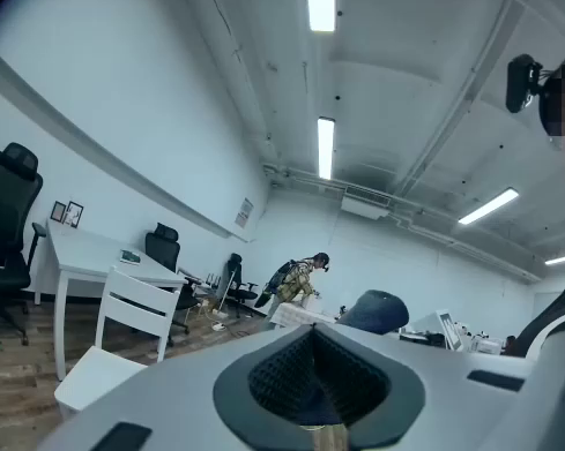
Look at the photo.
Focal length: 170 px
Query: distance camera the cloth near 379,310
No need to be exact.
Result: ~5in
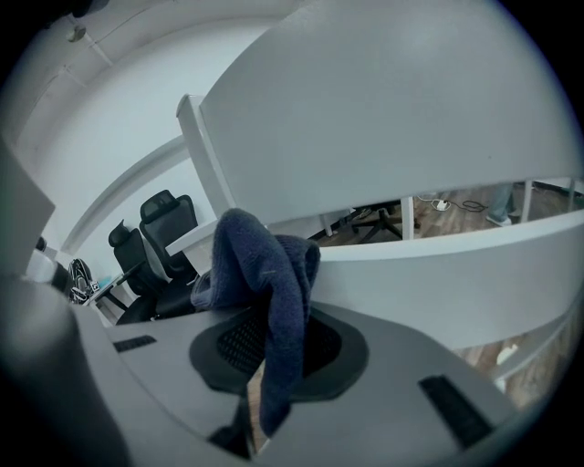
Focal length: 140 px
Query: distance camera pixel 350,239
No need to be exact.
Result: ~52in
